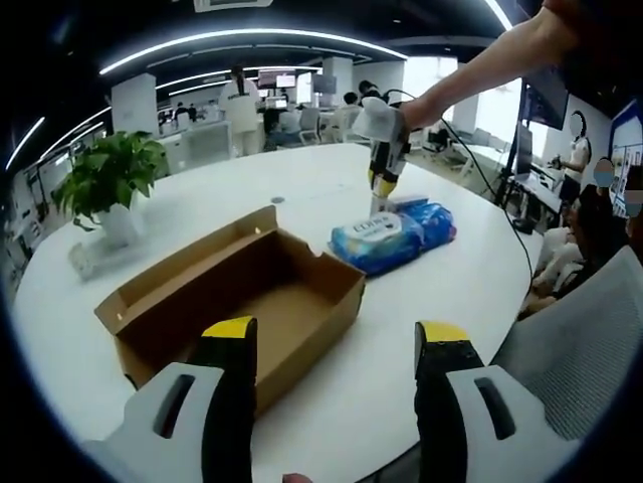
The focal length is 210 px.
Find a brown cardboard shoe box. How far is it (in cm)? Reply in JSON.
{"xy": [248, 269], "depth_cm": 29.0}
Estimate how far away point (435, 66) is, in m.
3.67
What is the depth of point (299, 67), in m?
5.34
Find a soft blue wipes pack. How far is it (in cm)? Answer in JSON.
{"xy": [387, 240], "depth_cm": 34.4}
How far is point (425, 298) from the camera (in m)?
0.32
